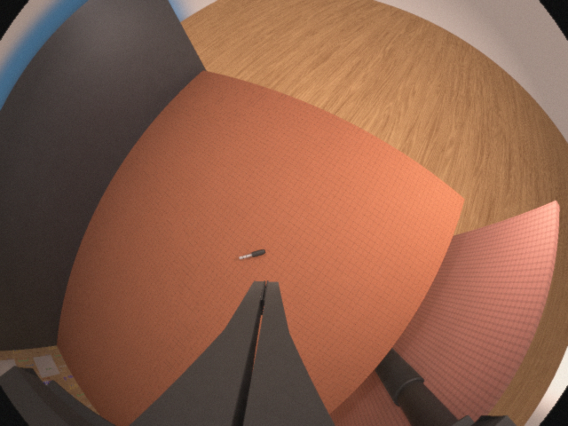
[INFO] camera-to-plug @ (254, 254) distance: 16.4 inches.
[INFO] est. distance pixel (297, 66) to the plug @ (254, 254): 77.9 inches.
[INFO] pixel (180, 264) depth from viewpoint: 17.6 inches.
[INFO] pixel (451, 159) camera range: 49.0 inches.
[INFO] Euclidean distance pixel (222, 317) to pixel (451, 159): 72.2 inches.
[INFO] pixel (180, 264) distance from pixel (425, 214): 23.2 inches.
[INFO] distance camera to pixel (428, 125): 52.8 inches.
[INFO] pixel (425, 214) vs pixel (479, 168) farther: Pixel (479, 168).
